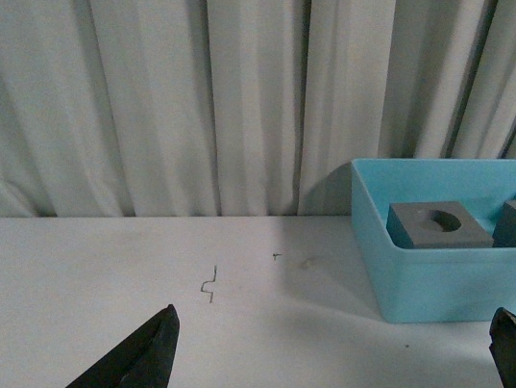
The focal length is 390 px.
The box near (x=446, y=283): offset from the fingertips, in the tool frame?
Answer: Right: 146 mm, down: 167 mm, forward: 227 mm.
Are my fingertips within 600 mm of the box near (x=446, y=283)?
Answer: Yes.
